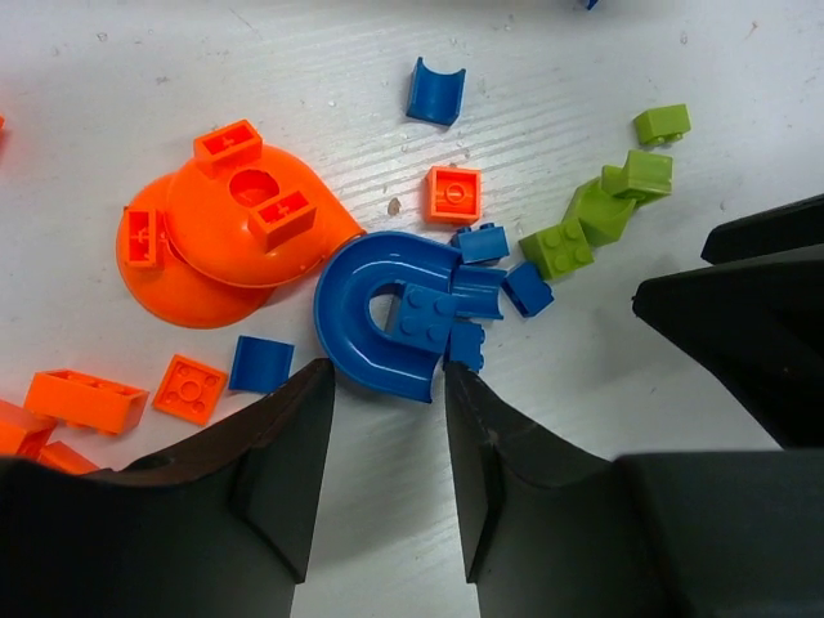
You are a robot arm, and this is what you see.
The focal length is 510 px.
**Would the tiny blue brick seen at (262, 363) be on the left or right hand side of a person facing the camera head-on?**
Right

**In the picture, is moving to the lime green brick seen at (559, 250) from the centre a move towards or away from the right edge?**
Towards

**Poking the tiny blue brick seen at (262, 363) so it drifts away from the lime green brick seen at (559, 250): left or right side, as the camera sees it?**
Right

